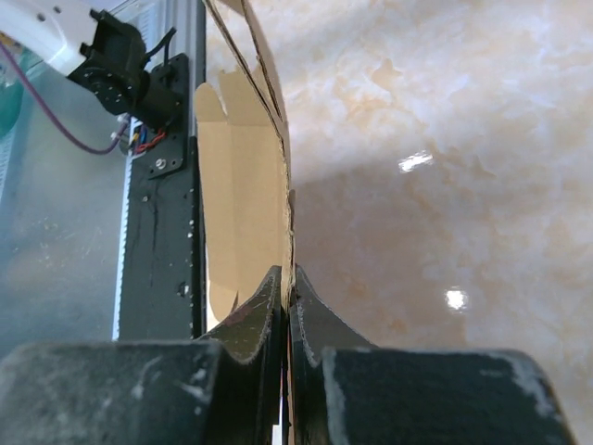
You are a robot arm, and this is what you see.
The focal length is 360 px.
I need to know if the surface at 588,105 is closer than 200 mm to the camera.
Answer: No.
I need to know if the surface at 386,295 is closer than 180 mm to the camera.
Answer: No.
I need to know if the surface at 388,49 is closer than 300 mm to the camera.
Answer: No.
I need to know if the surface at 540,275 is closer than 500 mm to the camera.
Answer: Yes.
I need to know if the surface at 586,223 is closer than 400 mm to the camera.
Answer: Yes.
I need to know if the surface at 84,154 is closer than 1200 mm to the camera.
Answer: Yes.
